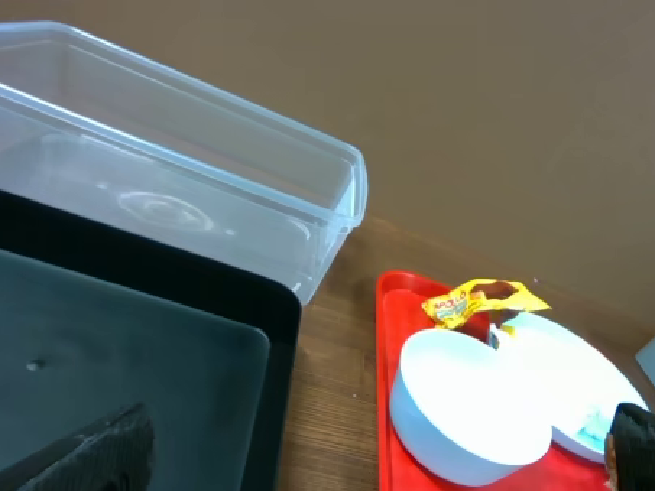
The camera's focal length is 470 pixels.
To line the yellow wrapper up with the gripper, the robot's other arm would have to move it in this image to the left.
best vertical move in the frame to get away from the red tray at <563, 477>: up
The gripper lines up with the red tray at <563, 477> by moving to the right.
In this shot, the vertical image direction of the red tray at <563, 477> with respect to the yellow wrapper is down.
